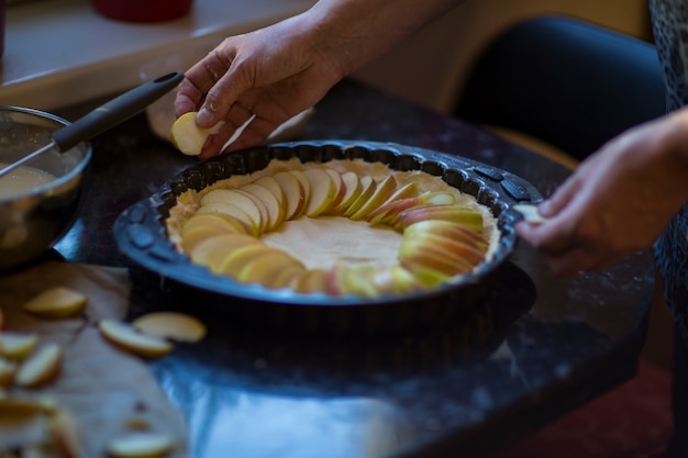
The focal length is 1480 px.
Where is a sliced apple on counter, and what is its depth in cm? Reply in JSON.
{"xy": [133, 339], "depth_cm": 106.3}
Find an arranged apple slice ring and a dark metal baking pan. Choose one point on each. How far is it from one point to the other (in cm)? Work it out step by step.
Arranged apple slice ring: at (346, 196), depth: about 123.3 cm
Dark metal baking pan: at (321, 305), depth: about 105.4 cm
Gap in the image plane: about 8.5 cm
Depth gap = 123.3 - 105.4 = 17.9 cm
Straight-line distance = sqrt(gap in the image plane^2 + depth gap^2) = sqrt(8.5^2 + 17.9^2) = 19.8 cm
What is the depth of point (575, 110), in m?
1.562
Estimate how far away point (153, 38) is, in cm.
146.0
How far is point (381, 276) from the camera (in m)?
1.087
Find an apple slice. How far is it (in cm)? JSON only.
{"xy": [443, 215], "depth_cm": 117.6}
